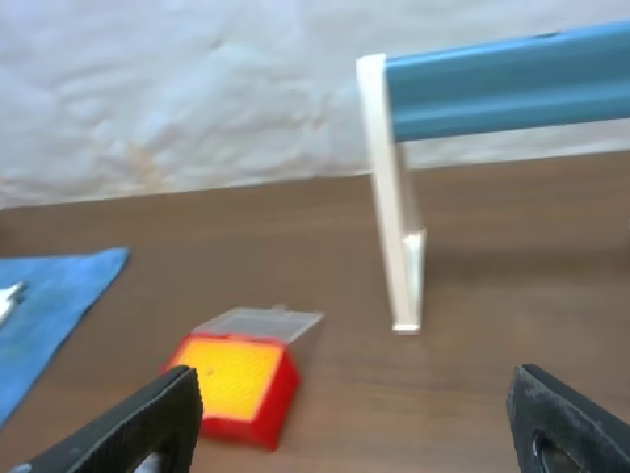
How far off is the stand @ column 567, row 79 from whoever took this picture?
1. 319 mm 2. 687 mm 3. 148 mm 4. 1483 mm
=> 1
Which is more close to camera, pixel column 593, row 222 or the tip box @ column 235, row 375?
1. pixel column 593, row 222 2. the tip box @ column 235, row 375
=> 2
depth of pixel column 83, row 66
1. 174 mm 2. 761 mm 3. 364 mm
=> 2
